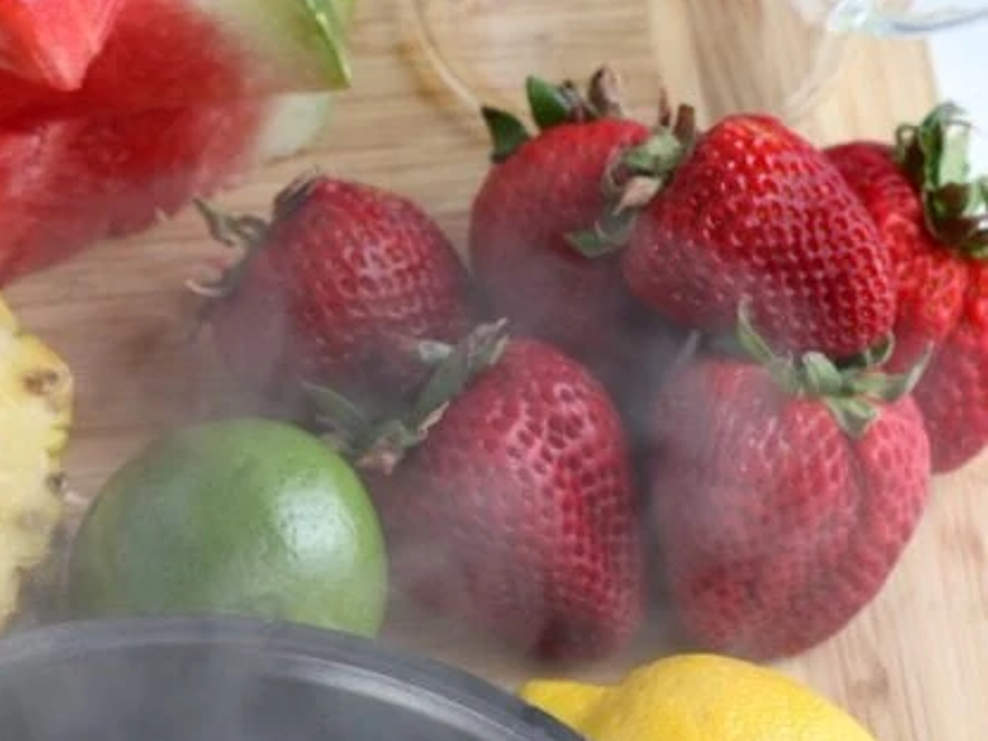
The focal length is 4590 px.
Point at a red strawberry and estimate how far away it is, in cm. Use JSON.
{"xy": [782, 495], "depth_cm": 74.1}
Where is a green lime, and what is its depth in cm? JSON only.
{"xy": [233, 533], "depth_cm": 72.5}
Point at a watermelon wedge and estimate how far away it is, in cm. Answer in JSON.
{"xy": [157, 48], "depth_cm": 79.7}
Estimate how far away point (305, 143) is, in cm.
82.5
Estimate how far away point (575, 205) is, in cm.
76.8
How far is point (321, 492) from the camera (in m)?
0.73
